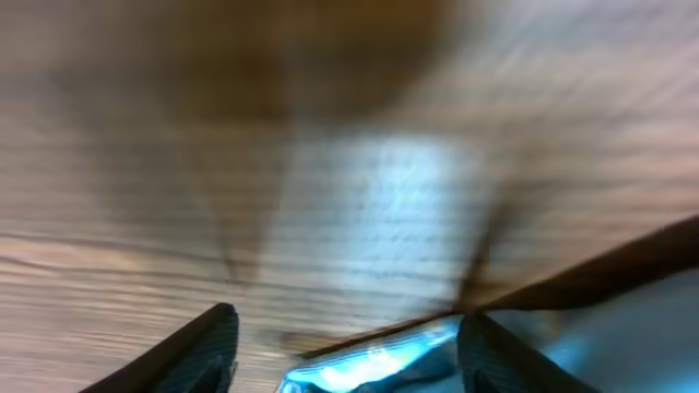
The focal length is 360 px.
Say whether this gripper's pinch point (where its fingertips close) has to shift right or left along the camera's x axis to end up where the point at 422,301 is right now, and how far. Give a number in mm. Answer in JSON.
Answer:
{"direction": "right", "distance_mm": 22}

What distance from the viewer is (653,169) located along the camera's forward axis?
0.070 m

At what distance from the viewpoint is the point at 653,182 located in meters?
0.072

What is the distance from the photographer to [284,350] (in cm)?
12.9

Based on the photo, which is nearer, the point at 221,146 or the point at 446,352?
the point at 221,146

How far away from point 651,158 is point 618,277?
38mm

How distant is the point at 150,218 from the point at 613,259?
0.115 metres

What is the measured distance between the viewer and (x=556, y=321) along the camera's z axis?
9.7 centimetres

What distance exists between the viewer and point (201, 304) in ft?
0.366

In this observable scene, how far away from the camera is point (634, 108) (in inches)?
2.43

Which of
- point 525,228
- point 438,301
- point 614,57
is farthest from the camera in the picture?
point 438,301

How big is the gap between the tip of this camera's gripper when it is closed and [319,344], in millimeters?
35

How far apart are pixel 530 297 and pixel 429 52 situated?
76 mm

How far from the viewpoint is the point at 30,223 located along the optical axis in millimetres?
91

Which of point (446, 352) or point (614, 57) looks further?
point (446, 352)

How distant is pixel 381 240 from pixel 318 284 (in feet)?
0.085

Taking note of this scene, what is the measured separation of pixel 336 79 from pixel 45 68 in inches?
2.08

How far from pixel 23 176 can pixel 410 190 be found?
0.289ft

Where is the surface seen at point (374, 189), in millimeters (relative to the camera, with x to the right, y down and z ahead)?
(5, -2, 77)

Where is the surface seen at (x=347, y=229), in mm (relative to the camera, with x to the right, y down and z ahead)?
(-1, 8, 86)

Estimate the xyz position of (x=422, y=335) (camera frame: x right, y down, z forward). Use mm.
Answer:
(22, 43, 109)

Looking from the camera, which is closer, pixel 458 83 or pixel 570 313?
pixel 458 83

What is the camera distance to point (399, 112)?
0.214 feet

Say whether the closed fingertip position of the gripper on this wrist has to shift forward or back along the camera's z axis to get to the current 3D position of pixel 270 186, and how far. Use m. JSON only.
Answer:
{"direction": "back", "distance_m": 0.017}

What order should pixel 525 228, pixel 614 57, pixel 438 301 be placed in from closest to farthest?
pixel 614 57
pixel 525 228
pixel 438 301

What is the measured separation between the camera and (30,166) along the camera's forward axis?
79 millimetres

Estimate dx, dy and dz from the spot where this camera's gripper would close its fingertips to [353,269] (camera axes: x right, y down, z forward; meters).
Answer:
(0.002, -0.015, 0.000)
